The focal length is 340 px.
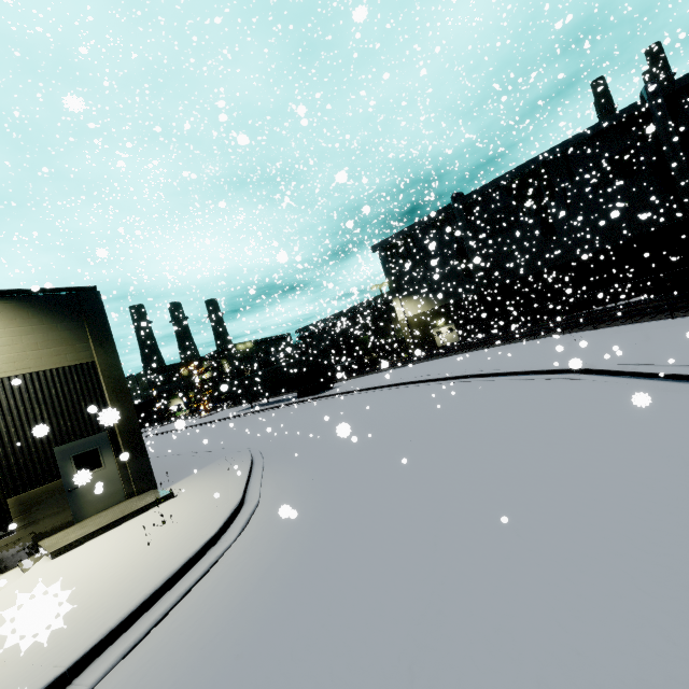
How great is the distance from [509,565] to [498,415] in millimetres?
6472

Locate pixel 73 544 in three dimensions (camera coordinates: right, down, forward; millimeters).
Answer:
(-7221, 5326, 9188)

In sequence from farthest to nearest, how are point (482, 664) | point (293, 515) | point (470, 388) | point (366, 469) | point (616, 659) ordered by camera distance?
point (470, 388), point (366, 469), point (293, 515), point (482, 664), point (616, 659)

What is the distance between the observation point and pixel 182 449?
80.6 feet

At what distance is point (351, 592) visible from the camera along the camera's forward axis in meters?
4.61

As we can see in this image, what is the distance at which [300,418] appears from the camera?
21.7m

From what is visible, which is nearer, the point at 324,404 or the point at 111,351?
the point at 111,351

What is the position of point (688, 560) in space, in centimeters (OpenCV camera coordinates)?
(354, 222, 355)

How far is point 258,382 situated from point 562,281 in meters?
32.9

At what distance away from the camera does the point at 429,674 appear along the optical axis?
3.20 meters

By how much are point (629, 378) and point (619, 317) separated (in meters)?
12.3

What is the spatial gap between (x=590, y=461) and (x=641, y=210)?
35720 mm

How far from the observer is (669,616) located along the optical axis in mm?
3053

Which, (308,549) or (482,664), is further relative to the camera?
(308,549)

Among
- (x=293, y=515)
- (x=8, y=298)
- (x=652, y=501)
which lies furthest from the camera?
(x=8, y=298)

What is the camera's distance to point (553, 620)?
3.35 m

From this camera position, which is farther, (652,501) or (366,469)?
(366,469)

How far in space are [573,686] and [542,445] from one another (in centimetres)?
511

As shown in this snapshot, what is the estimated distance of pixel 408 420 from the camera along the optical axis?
12.8 meters

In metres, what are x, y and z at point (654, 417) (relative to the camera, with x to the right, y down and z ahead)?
(6.24, 1.47, 6.95)

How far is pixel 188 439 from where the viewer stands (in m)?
29.5

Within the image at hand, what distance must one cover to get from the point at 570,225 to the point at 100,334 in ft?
129

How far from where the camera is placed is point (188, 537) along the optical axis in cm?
752
